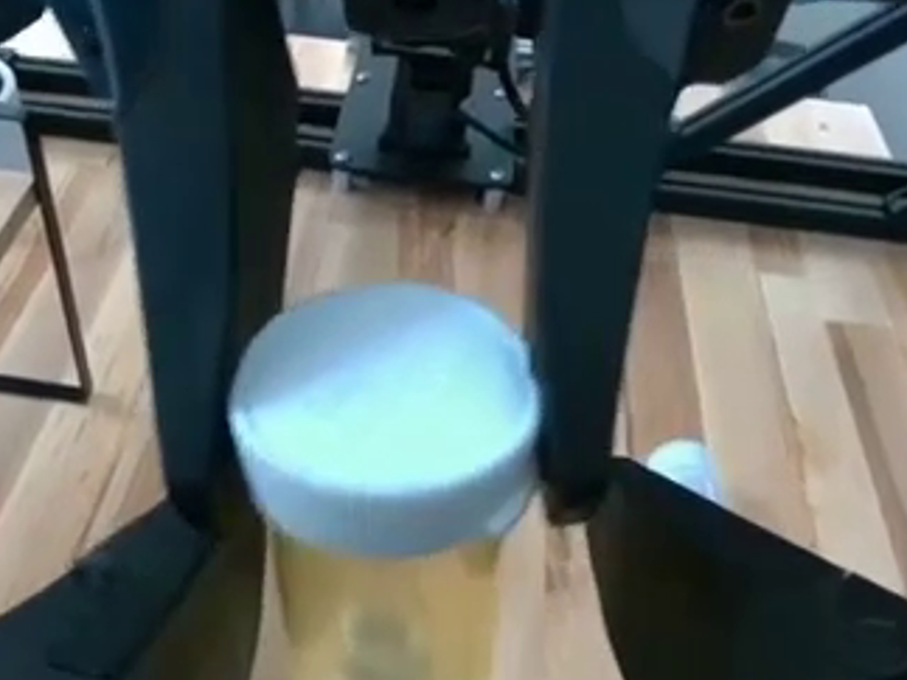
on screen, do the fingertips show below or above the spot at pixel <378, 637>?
above
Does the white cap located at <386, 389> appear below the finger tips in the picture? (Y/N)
N
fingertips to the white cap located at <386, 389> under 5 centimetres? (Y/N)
Y
